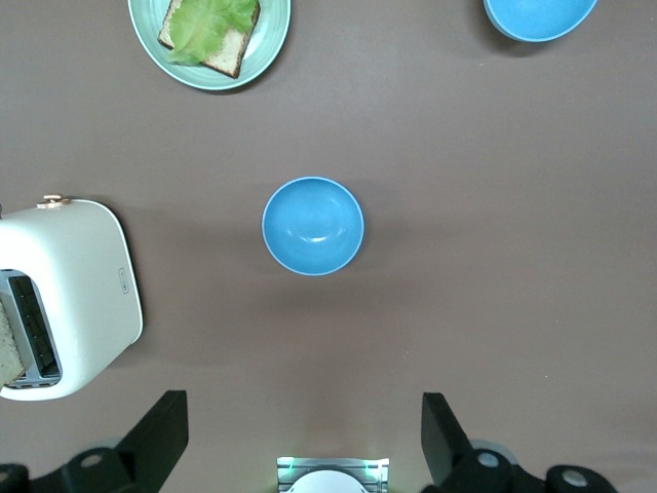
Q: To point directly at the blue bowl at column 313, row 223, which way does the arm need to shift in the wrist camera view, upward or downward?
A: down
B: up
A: B
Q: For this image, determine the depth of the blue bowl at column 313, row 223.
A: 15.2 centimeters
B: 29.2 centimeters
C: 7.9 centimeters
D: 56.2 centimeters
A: D
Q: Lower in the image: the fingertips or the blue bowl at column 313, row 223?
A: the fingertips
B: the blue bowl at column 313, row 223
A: A
